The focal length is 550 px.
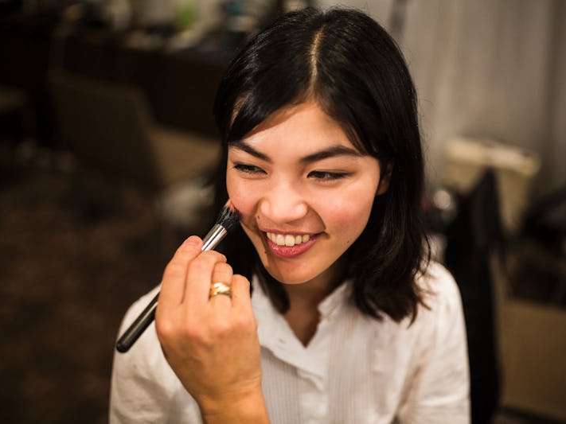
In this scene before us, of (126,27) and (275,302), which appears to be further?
(126,27)

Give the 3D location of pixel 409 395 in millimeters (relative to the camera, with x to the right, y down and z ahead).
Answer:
(232, 338, 1016)

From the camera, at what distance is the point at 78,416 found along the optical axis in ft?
6.24

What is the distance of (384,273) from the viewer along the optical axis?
868 mm

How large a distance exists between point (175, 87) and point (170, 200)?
2.11 feet

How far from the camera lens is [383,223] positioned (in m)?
0.84

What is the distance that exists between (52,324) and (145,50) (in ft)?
5.11

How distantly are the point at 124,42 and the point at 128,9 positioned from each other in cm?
32

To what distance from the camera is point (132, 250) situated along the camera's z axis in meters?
2.77

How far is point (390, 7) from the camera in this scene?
2.99 metres

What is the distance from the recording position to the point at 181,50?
2973 millimetres

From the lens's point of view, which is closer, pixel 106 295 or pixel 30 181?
pixel 106 295

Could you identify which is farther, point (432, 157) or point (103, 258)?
point (432, 157)

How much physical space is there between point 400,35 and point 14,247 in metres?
2.24

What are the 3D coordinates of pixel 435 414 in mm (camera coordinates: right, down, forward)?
(273, 362, 987)

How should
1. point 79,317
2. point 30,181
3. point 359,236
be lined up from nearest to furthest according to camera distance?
1. point 359,236
2. point 79,317
3. point 30,181

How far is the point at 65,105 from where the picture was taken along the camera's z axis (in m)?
2.40

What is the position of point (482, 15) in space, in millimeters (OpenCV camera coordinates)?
(1026, -1010, 2844)

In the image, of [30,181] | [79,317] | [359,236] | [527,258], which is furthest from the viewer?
[30,181]

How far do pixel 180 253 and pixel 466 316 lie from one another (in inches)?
31.9

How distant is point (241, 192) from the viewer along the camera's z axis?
72 centimetres

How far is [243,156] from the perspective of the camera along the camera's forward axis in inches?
27.5

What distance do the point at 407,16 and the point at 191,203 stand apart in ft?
5.09
